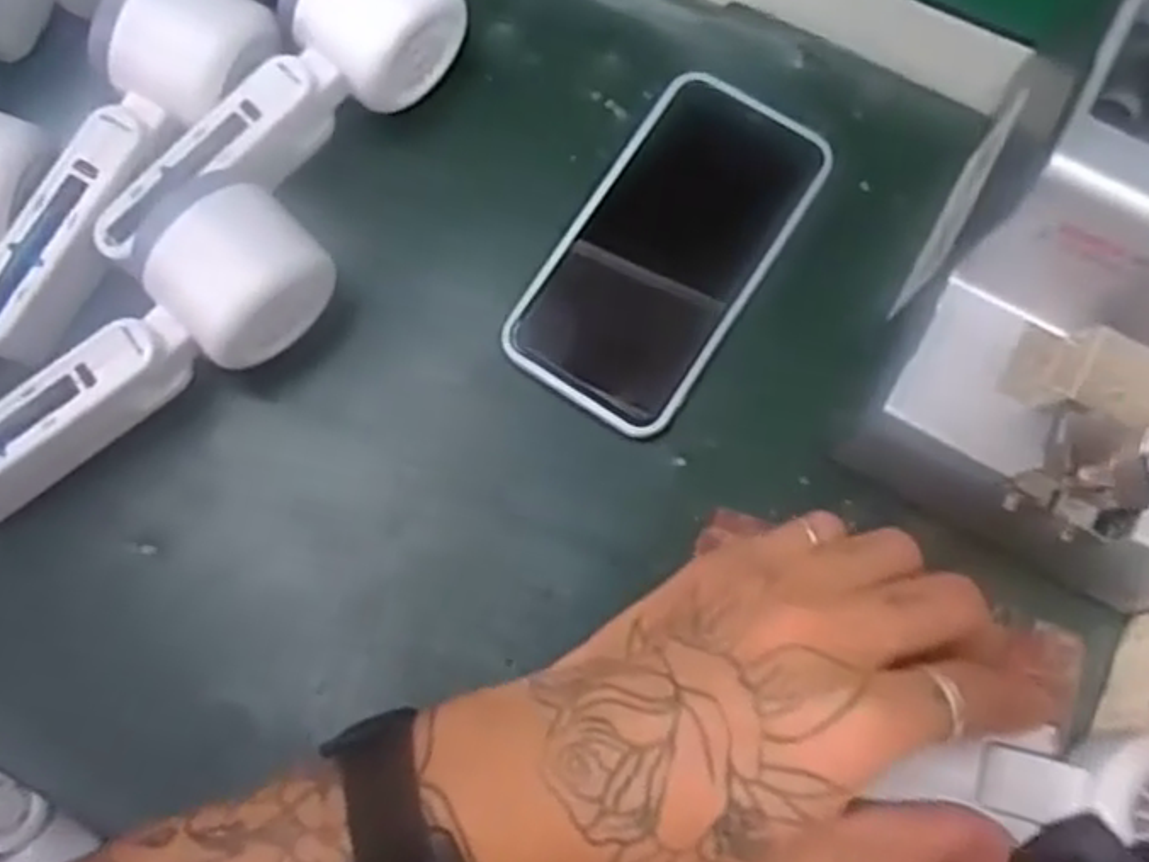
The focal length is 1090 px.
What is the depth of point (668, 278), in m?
0.43
